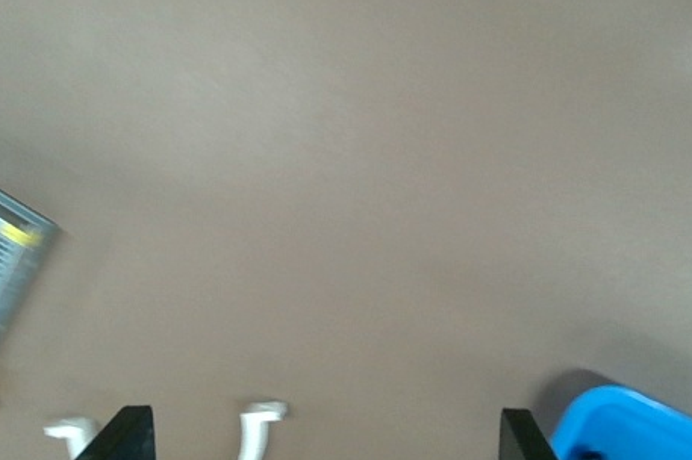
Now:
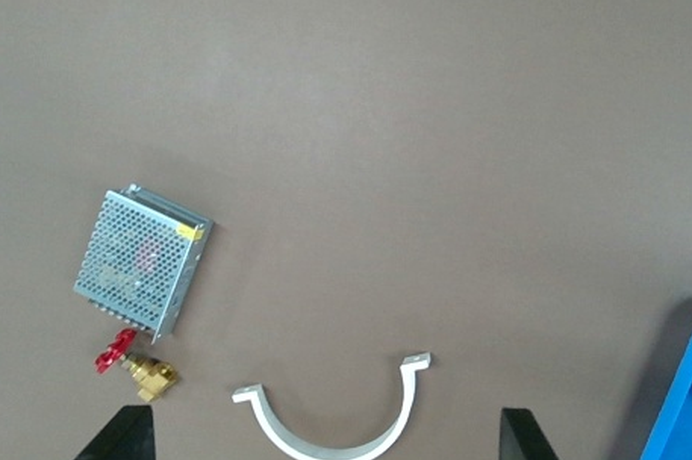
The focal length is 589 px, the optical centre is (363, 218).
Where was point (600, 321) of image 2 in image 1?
[473, 385]
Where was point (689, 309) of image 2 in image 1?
[567, 383]
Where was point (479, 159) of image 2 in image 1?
[362, 191]
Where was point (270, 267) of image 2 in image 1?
[114, 284]
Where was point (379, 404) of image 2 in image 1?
[219, 455]
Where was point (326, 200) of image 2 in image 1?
[187, 216]
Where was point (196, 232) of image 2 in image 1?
[26, 234]
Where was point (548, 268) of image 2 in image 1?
[424, 321]
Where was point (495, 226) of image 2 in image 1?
[372, 267]
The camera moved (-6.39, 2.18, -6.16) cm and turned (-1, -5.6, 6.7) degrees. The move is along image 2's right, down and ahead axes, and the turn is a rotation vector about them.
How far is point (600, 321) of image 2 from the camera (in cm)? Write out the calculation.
Match in image 1: (473, 385)
Lens distortion: small
Without the rotation = (473, 385) rotated by (1, 5.6, -6.7) degrees = (552, 360)
Disparity in x = 552 - 600 = -48 px
Pixels from centre = 552 - 363 = 189 px
Depth = (focal length * move right - pixels from centre * move ahead) / disparity = (589 * (-6.39) - 189 * (-6.16)) / (-48) = (-3763.71 - (-1164.24)) / (-48) = -2599.47 / (-48) = 54.2 cm
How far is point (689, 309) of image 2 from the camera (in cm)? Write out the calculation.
Match in image 1: (567, 383)
Lens distortion: small
Without the rotation = (567, 383) rotated by (1, 5.6, -6.7) degrees = (651, 349)
Disparity in y = 349 - 309 = 40 px
Pixels from centre = 349 - 218 = 131 px
Depth = (focal length * move down - pixels from centre * move ahead) / disparity = (589 * 2.18 - 131 * (-6.16)) / 40 = (1284.02 - (-806.96)) / 40 = 2090.98 / 40 = 52.3 cm
